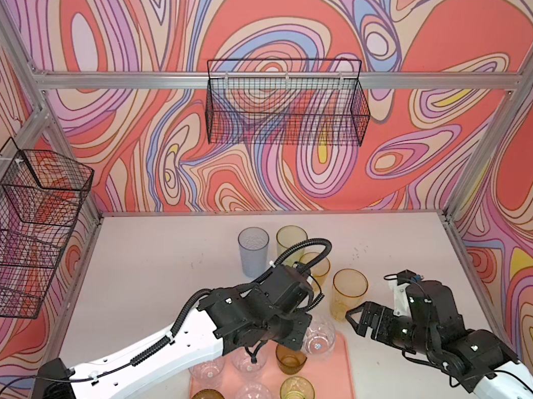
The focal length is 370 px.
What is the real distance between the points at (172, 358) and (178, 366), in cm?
2.1
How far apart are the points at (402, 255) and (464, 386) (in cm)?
62.6
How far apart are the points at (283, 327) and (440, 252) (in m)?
0.74
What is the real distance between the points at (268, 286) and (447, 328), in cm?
28.6
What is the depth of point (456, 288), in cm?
104.7
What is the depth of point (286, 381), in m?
0.80
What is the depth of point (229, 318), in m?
0.50
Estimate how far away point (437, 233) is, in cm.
121.0
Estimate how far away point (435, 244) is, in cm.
114.7
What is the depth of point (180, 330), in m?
0.48
